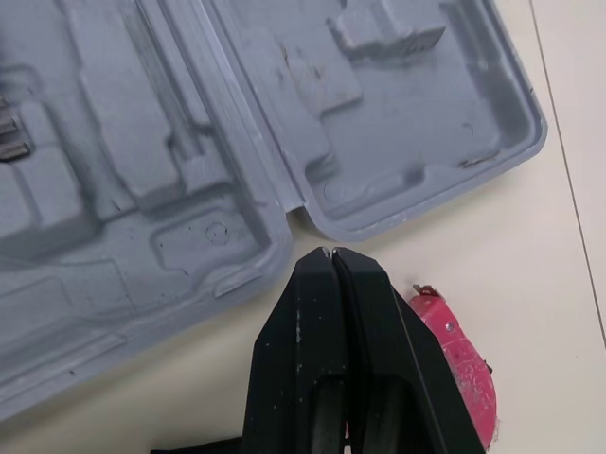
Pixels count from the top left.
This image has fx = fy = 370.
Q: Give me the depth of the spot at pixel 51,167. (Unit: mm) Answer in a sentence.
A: Relative to the camera, the spot at pixel 51,167 sits at a depth of 109mm.
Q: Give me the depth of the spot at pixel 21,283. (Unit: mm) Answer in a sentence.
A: Relative to the camera, the spot at pixel 21,283 sits at a depth of 105mm.
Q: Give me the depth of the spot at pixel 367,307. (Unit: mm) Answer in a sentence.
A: Relative to the camera, the spot at pixel 367,307 sits at a depth of 67mm.
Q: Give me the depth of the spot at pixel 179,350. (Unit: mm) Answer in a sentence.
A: Relative to the camera, the spot at pixel 179,350 sits at a depth of 116mm.
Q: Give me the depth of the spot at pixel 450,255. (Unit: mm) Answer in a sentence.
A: Relative to the camera, the spot at pixel 450,255 sits at a depth of 152mm.
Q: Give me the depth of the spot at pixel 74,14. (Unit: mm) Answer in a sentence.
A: Relative to the camera, the spot at pixel 74,14 sits at a depth of 116mm.
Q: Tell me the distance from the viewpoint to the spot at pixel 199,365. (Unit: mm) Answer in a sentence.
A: The camera depth at the spot at pixel 199,365 is 118mm.
